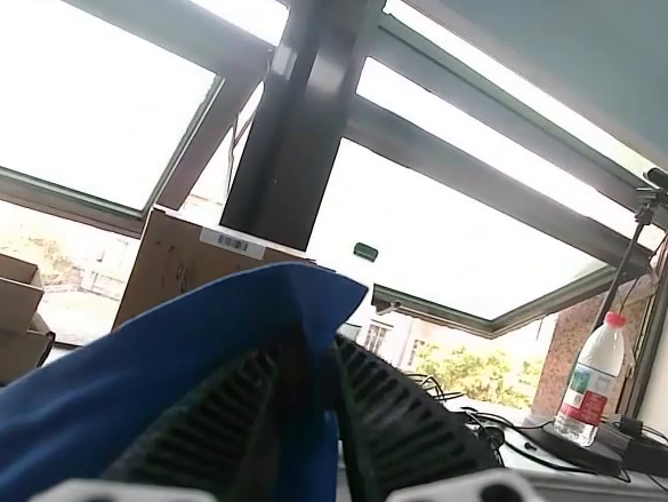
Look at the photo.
Prompt: Depth reading at pixel (86,65)?
Response: 84.1 centimeters or so.

Prompt: Depth reading at pixel (48,102)?
Response: 86.6 centimeters or so.

Prompt: Depth reading at pixel (558,311)?
Response: 142.3 centimeters or so.

Prompt: Depth reading at pixel (556,479)?
Response: 75.4 centimeters or so.

